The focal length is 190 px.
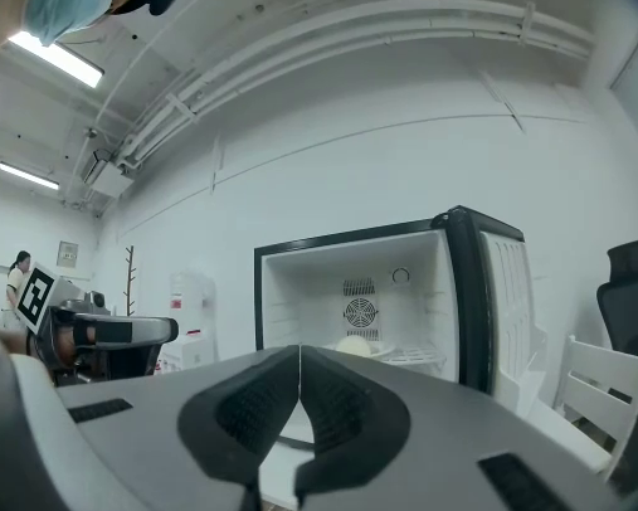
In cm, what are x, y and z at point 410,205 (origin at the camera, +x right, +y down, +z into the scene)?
(50.6, -26.9, 98.1)

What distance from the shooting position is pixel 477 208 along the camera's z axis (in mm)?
866

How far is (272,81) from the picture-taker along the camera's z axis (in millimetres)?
1616

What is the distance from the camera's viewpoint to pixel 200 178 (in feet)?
5.226

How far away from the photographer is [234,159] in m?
1.508

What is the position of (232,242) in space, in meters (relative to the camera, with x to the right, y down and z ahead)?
(-0.635, -0.096, 1.307)

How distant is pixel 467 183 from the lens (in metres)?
0.901

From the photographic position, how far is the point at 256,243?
1237mm

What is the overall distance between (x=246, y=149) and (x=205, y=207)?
63.4 centimetres

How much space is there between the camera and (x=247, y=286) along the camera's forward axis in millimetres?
1196

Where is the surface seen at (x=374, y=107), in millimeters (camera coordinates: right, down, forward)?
(424, -1078, 1170)

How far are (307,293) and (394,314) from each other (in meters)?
0.261

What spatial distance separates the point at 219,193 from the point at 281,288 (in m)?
1.407

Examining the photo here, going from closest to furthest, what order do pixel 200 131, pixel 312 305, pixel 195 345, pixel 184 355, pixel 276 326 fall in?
pixel 276 326 → pixel 312 305 → pixel 184 355 → pixel 195 345 → pixel 200 131

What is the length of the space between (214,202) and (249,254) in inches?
26.32

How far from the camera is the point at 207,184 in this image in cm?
153.4

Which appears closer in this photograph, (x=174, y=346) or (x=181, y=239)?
(x=174, y=346)

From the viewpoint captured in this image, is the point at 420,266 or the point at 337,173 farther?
the point at 337,173

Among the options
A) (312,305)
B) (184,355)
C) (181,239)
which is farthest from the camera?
(181,239)

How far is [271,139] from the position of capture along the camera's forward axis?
4.633ft

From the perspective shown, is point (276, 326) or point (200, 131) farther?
point (200, 131)

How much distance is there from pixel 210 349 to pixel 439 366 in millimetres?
1372

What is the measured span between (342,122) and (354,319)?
135.0 centimetres
